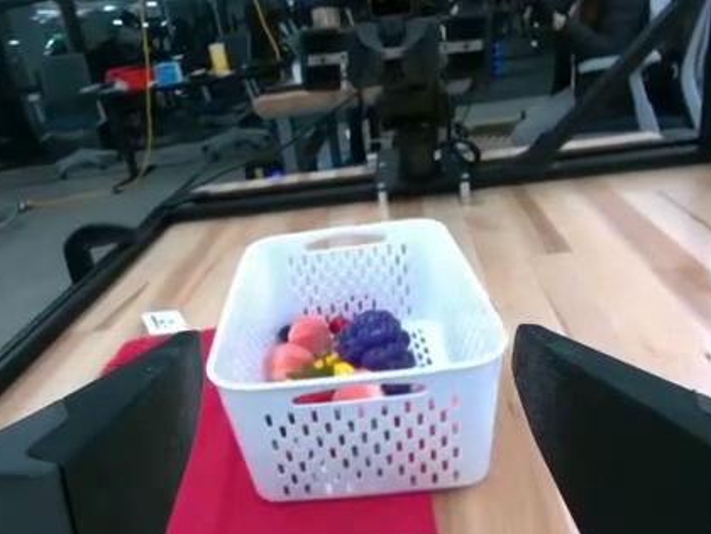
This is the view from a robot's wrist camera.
how far from the white latticed basket at pixel (349, 443) are the gripper tips right now
Give it in millimetres. No need to be exact. -> 189
Euclidean distance, fingertips → the produce at pixel (341, 350)? Give it in millimetres. No need to be exact. -> 276
